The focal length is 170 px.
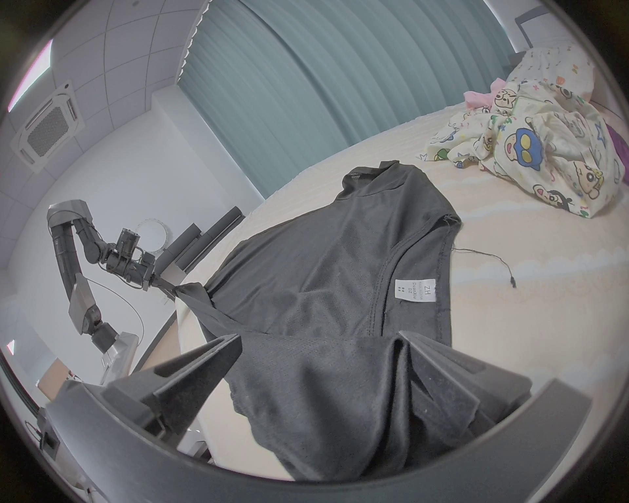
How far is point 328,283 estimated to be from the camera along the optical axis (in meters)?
0.182

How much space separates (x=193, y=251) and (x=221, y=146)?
1.600 metres

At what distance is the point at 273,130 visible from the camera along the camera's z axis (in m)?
1.676

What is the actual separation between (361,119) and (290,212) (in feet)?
4.339

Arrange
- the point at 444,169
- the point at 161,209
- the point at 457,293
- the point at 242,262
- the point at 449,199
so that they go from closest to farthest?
the point at 457,293 → the point at 449,199 → the point at 444,169 → the point at 242,262 → the point at 161,209

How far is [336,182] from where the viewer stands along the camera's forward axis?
0.506 m

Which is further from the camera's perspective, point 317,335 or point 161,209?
point 161,209

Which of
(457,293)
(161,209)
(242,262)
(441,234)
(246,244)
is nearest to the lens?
(457,293)

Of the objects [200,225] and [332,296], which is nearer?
[332,296]

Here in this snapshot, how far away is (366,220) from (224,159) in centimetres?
274.1

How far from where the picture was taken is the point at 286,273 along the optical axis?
0.248 meters

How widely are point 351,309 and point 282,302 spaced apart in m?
0.088

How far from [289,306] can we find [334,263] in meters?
0.072

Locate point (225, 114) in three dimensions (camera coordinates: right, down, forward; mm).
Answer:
(-1160, -1793, 1694)

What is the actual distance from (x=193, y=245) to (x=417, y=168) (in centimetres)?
246.0

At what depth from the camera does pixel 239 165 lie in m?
2.318

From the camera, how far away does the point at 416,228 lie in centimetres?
16.4

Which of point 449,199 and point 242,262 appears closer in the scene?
point 449,199

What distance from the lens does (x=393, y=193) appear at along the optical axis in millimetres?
239

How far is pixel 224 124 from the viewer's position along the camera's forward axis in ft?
5.999

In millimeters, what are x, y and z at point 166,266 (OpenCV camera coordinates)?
(-1914, 193, 1775)

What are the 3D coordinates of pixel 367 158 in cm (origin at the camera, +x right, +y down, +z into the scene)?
(18.2, -31.5, 52.2)

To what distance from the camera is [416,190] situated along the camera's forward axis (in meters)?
0.201
